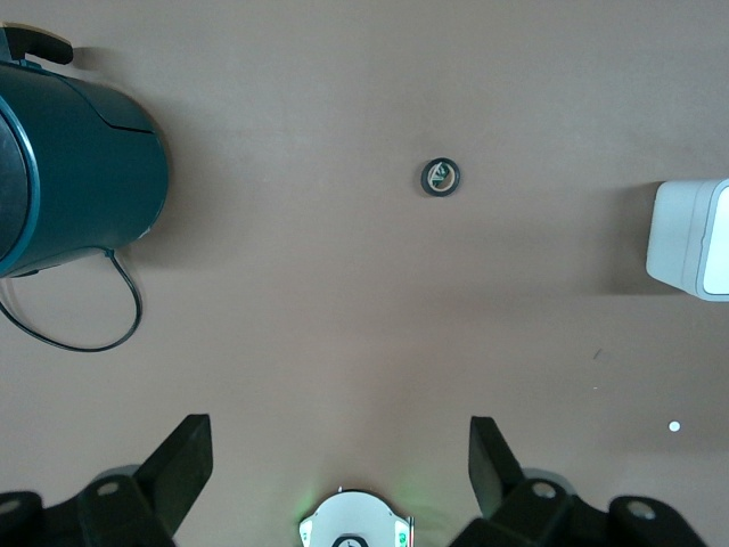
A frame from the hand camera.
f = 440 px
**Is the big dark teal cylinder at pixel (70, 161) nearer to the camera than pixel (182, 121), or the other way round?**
I'd say the big dark teal cylinder at pixel (70, 161).

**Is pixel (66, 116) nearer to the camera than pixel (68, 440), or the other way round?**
I'd say pixel (66, 116).

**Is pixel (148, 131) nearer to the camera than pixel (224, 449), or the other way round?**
I'd say pixel (148, 131).

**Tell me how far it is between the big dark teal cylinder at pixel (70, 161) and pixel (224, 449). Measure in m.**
~0.509 m

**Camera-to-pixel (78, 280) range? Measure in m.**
Around 0.678 m.

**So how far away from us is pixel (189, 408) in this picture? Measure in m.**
0.723 m or so.

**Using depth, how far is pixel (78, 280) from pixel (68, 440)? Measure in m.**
I get 0.285 m.

